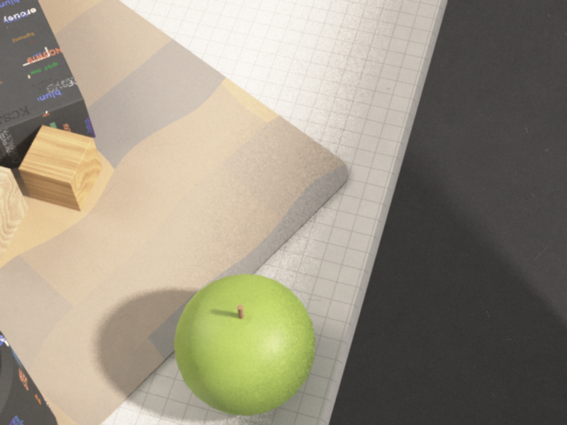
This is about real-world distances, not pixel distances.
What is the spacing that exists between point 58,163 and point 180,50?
11.8 cm

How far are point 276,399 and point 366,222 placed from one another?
0.416ft

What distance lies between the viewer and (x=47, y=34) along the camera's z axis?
56.2cm

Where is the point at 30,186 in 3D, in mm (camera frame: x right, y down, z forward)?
(-135, -14, 539)

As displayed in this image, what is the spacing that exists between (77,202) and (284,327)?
152 mm

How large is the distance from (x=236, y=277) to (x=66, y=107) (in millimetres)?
146

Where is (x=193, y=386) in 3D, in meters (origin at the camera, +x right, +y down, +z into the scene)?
(-0.041, 0.079, 0.456)

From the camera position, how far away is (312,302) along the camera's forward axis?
1.696 ft

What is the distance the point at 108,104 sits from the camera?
0.58 metres

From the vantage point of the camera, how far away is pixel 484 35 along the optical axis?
1.47m

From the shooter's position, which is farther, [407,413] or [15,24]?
[407,413]

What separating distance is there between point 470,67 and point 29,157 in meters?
1.01

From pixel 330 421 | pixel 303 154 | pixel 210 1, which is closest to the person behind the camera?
pixel 303 154

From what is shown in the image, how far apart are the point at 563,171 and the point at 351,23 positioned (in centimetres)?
80.5

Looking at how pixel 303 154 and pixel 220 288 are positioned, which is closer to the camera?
pixel 220 288

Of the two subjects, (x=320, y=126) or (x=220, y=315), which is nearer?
(x=220, y=315)

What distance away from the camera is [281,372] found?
446 millimetres

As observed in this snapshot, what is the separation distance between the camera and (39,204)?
548 mm

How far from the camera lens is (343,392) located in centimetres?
119.1

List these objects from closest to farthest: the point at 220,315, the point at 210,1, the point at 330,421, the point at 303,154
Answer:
the point at 220,315 < the point at 303,154 < the point at 210,1 < the point at 330,421

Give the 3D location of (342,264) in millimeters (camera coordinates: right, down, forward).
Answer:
(31, 27, 528)

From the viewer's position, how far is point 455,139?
1.37 meters

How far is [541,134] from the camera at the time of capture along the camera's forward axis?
1374 millimetres
